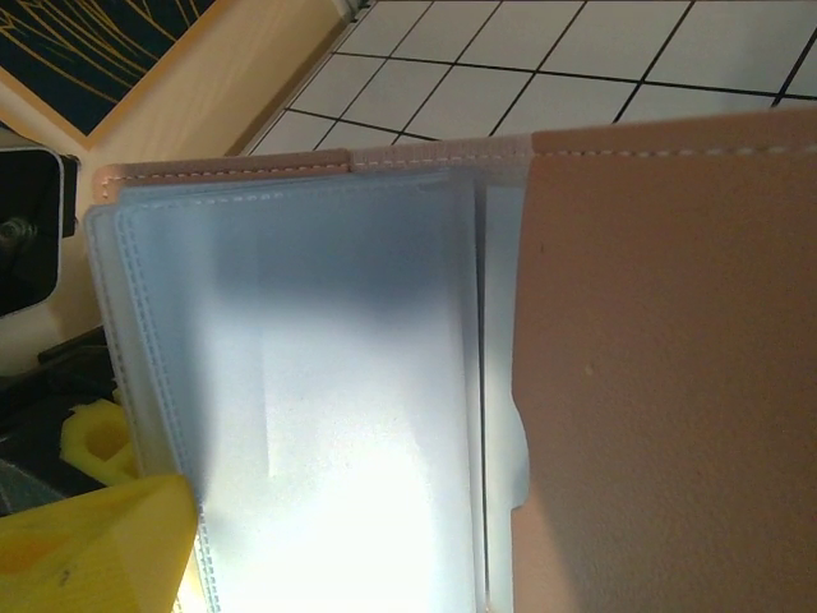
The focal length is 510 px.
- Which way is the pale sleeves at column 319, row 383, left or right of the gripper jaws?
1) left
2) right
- 1)
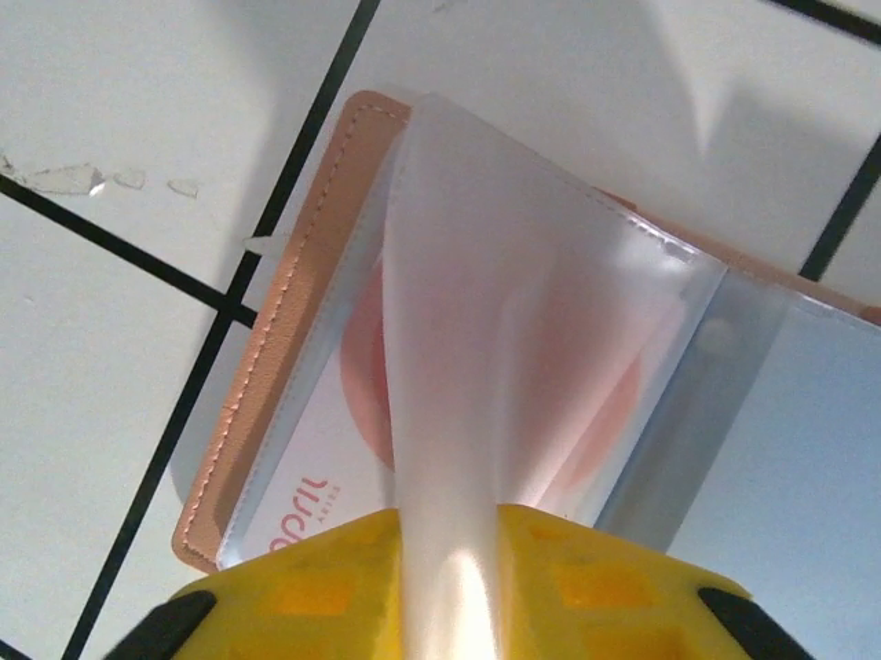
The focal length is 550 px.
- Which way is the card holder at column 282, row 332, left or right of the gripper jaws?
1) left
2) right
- 1)
